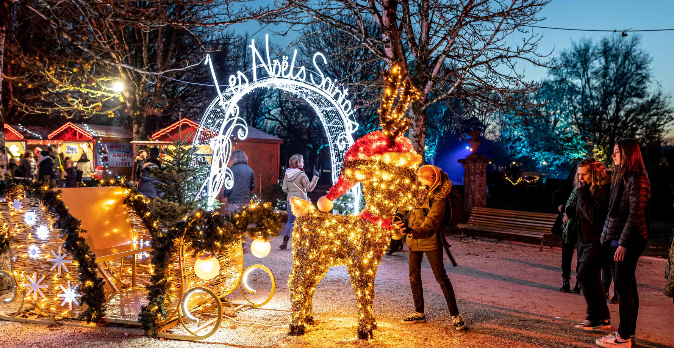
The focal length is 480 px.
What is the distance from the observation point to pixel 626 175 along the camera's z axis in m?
4.71

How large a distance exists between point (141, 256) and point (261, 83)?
5114 mm

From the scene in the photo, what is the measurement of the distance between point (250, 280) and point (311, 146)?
2616 centimetres

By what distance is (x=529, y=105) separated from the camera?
1116 centimetres

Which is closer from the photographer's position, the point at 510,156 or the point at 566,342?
the point at 566,342

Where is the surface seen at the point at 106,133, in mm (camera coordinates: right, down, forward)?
(-10805, -1889, 22160)

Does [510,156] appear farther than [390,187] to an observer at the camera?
Yes

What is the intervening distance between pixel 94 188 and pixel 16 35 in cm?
1845

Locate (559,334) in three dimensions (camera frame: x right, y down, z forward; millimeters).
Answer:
(2284, 1648, 4920)

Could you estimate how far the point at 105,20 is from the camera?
20.9 feet

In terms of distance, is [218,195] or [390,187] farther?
[218,195]

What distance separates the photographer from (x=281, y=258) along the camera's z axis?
8.49 metres

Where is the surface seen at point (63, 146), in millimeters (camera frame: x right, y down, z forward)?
(-11051, -1121, 19023)

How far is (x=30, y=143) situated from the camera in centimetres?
2040

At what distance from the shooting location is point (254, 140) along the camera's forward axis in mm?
17333

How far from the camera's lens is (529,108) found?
12.6 metres

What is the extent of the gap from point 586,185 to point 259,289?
13.7 feet

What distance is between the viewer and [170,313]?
15.5 ft

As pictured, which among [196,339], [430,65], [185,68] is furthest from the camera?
[430,65]

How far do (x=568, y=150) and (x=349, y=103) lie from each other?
1047 inches

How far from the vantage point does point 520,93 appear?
10.7 metres

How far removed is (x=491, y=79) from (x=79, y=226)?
29.8 ft

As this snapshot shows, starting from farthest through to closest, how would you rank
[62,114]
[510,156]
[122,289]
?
[510,156] > [62,114] > [122,289]
